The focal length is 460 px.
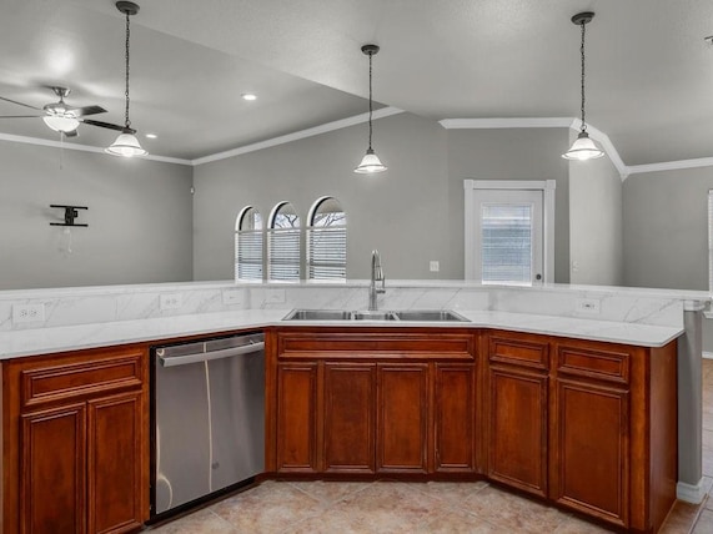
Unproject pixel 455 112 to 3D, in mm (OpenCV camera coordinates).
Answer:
(979, -1532, 4628)

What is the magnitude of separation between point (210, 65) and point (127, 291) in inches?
92.8

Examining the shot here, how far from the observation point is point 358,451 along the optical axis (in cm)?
263

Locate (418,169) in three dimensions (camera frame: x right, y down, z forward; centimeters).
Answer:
(68, -107, 509)

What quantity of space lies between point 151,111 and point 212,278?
10.8 feet

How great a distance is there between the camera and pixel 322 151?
5994 millimetres

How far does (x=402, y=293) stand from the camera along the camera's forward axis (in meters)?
3.21

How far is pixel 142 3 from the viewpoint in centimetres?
252

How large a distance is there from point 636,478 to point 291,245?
17.4ft

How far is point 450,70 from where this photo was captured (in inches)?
140

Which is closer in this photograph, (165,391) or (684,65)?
(165,391)

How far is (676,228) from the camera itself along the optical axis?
6213 millimetres

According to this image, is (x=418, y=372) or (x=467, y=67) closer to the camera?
(x=418, y=372)

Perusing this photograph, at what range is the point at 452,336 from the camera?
2.61 m

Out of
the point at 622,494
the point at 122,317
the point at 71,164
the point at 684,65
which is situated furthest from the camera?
the point at 71,164

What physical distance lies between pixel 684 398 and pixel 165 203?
7.62 meters

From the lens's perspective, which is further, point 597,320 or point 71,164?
point 71,164

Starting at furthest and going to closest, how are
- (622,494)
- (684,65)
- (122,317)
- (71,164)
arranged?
(71,164) → (684,65) → (122,317) → (622,494)

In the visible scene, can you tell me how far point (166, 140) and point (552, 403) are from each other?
6283 millimetres

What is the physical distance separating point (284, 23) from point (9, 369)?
2.29m

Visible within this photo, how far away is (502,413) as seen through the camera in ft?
8.33

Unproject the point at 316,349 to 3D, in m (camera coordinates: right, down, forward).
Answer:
(-0.23, 0.47, 2.62)

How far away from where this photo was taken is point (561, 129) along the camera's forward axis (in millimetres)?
4786
